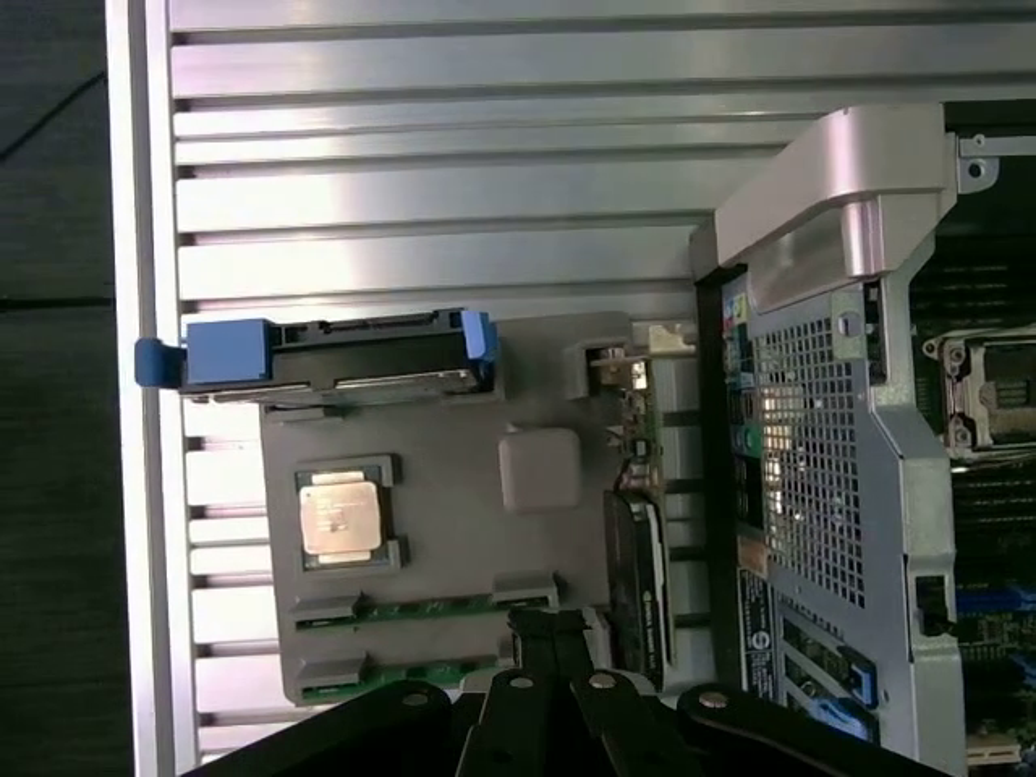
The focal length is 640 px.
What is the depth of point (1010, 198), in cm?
28.6
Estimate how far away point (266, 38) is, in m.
0.377
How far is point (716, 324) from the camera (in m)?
0.358
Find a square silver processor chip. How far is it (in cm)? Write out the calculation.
Position in the image: (340, 513)
Edge pixels: (336, 482), (346, 561)
Span in the image = √((346 − 336)² + (561 − 482)²) = 80 px
Physical span ≈ 4.4 cm
Distance = focal length × physical span ÷ span in the image = 640 × 4.4 ÷ 80 = 35.2 cm
